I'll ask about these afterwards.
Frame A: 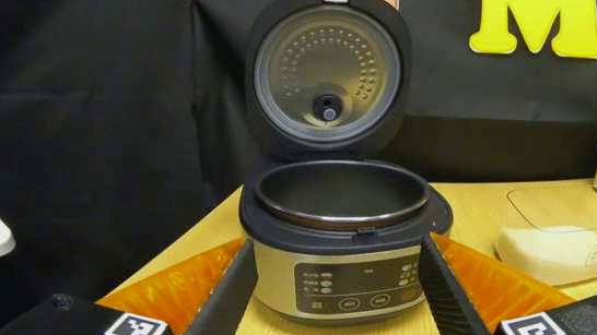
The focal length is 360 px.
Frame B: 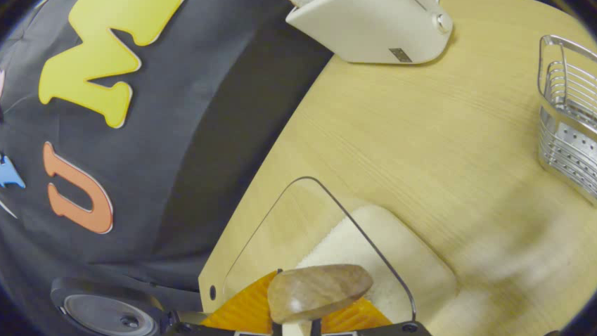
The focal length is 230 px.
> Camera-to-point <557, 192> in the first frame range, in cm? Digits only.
59.6
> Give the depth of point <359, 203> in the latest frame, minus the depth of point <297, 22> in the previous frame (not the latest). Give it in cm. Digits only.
-7.3
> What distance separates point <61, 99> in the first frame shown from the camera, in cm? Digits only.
63.4
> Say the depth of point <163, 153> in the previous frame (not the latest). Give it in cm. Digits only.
84.5
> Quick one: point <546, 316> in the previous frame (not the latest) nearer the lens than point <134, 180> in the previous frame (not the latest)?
Yes.
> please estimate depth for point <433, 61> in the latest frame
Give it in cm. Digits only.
25.8
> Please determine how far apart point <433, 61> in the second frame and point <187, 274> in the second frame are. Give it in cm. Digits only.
106.7
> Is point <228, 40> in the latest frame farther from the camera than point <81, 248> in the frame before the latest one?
No.
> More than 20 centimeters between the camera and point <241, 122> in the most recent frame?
Yes.
